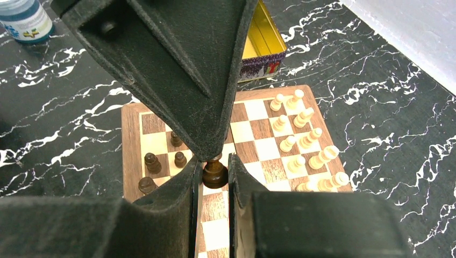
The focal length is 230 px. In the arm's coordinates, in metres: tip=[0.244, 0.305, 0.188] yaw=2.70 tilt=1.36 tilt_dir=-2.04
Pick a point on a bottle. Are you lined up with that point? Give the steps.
Bottle: at (24, 19)
Where the gripper would land if lowered straight down: (216, 159)
Offset right in the image ≈ -0.285 m
Offset up in the image ≈ 0.260 m
Image right, in the arm's axes = (cos(yaw), sin(yaw)) = (cos(2.70), sin(2.70)) = (-0.904, 0.427)
Image up, in the arm's axes = (-sin(yaw), cos(yaw)) = (-0.427, -0.904)
Move = offset right * image right + offset up * image up = -0.285 * (-0.904, 0.427) + 0.260 * (-0.427, -0.904) = (0.147, -0.357) m
New position = tip + move = (0.244, 0.305) + (0.147, -0.357) = (0.391, -0.052) m
Distance to move = sqrt(0.147^2 + (-0.357)^2) = 0.386 m
Lined up (within 0.02 m)? 0.386 >= 0.02, so no
